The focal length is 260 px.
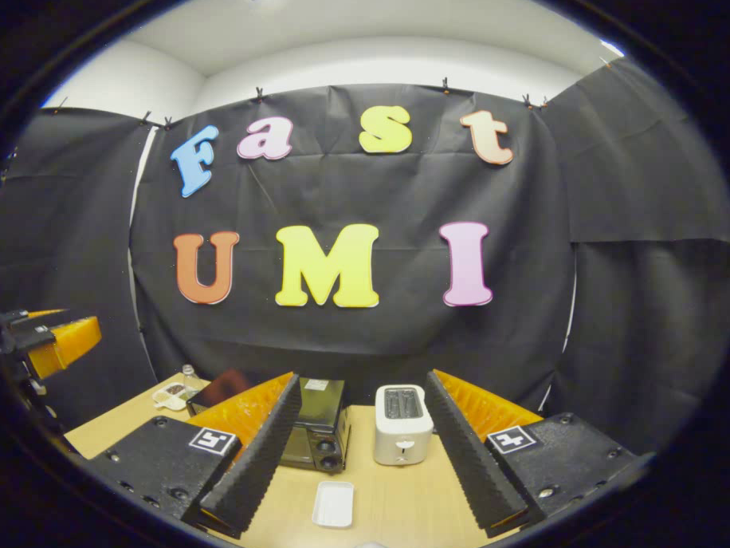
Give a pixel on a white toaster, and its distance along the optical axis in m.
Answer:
(403, 434), 0.414 m

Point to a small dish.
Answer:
(172, 395)

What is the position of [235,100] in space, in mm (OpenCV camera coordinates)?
(-625, -984, 857)

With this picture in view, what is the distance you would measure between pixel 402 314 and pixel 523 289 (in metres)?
0.455

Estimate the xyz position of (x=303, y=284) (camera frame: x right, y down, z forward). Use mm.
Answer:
(-209, 40, 850)

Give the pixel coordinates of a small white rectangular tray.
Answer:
[335, 505]

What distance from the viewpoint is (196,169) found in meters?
0.856

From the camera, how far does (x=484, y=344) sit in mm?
795

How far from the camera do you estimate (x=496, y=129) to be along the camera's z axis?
0.775m

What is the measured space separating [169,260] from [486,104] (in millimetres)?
1586

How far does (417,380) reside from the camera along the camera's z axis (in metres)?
0.803

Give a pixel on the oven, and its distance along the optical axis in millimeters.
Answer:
(319, 427), 394 millimeters

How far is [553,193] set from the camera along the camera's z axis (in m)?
0.755

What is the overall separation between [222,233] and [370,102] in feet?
2.761

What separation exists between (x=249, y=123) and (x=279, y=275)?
0.775 metres

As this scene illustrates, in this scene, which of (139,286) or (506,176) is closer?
(506,176)

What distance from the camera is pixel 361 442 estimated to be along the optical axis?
550 millimetres

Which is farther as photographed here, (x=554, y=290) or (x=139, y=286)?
(x=139, y=286)

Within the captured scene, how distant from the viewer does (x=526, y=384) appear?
0.786 metres

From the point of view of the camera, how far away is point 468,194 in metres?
0.803
